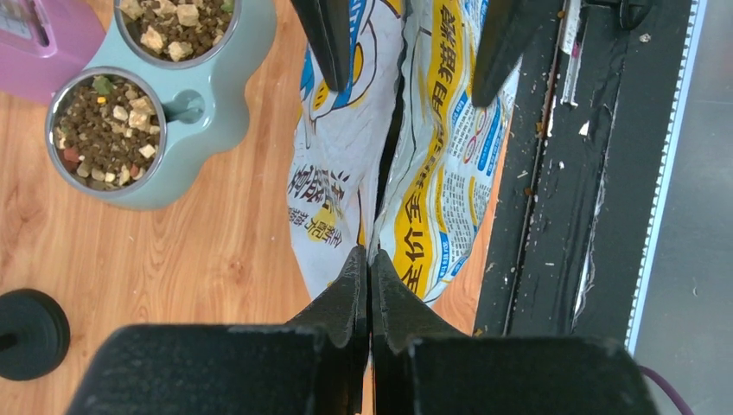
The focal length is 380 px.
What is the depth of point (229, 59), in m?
0.379
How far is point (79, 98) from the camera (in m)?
0.388
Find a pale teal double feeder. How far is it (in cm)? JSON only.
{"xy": [221, 103], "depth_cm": 37.9}
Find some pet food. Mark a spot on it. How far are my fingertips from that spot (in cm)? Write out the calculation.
Where the fingertips would meet: at (369, 255), depth ~ 14.9 cm
Pet food: at (105, 131), depth ~ 38.8 cm
Ahead = object depth - fingertip depth = 38.8 - 14.9 = 23.9 cm
Right of the fingertips ~ -28.0 cm
Down from the fingertips ~ -10.1 cm
Distance = sqrt(ahead**2 + right**2 + down**2) = sqrt(23.9**2 + (-28.0)**2 + (-10.1)**2) = 38.2 cm
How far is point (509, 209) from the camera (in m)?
0.414
